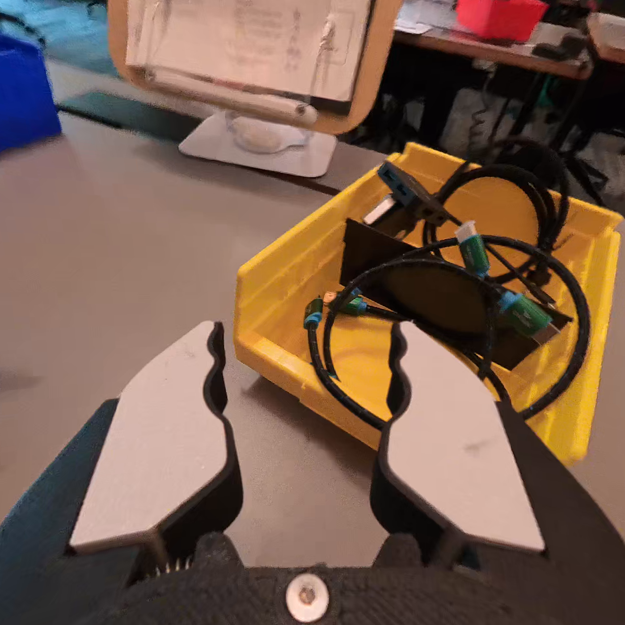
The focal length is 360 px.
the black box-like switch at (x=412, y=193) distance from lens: 11.9 in
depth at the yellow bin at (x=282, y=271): 10.8 in
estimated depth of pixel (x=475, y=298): 11.9 in
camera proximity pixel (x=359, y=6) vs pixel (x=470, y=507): Pixel (x=470, y=507)
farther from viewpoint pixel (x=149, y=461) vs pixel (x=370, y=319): Pixel (x=370, y=319)
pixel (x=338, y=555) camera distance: 8.3 in
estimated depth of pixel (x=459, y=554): 2.3 in
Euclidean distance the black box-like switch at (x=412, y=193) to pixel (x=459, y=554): 11.2 in
